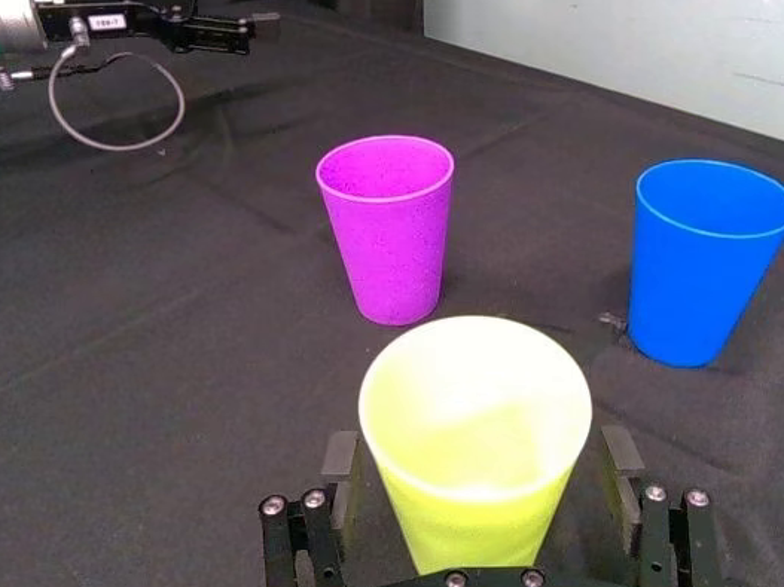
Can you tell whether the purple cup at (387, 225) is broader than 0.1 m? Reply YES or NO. NO
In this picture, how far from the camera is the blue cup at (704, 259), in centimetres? About 23 cm.
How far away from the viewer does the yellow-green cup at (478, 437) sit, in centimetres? 20 cm, roughly.
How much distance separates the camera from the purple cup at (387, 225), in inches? Around 10 in.
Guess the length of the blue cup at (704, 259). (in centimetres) I'd say 10 cm.
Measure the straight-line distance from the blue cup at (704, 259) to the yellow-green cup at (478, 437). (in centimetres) roughly 11 cm
